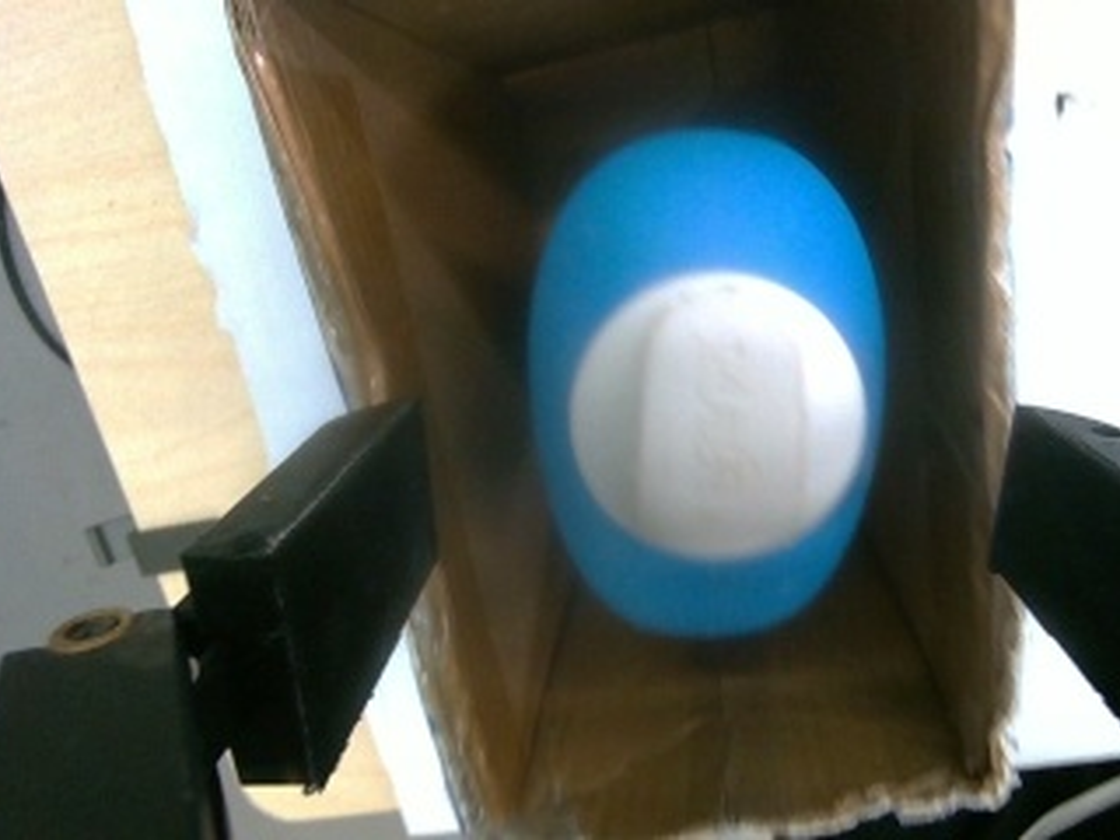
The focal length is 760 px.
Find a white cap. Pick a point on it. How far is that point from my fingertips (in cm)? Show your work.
Where the fingertips would meet: pixel (702, 470), depth ≈ 11.4 cm
White cap: pixel (715, 397), depth ≈ 8.1 cm
Ahead = object depth − fingertip depth = 8.1 − 11.4 = -3.3 cm
Right of the fingertips ≈ -0.1 cm
Down from the fingertips ≈ -1.0 cm
Straight-line distance = √(ahead² + right² + down²) = √((-3.3)² + (-0.1)² + (-1.0)²) = 3.4 cm
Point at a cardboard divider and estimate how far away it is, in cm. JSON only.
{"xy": [442, 110], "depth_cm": 17.1}
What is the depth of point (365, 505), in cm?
8.2
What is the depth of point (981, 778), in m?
0.130
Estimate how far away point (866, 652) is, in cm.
16.7
